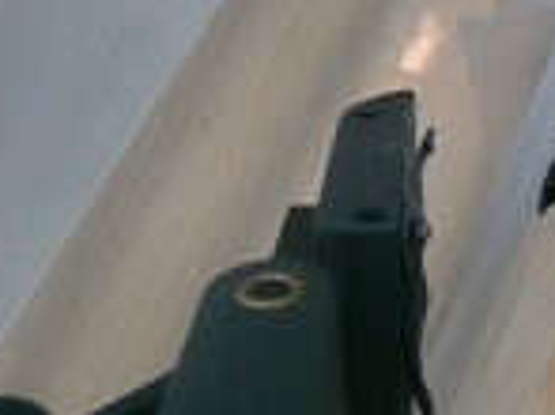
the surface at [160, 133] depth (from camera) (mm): 234
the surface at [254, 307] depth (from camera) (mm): 73
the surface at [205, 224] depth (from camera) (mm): 223
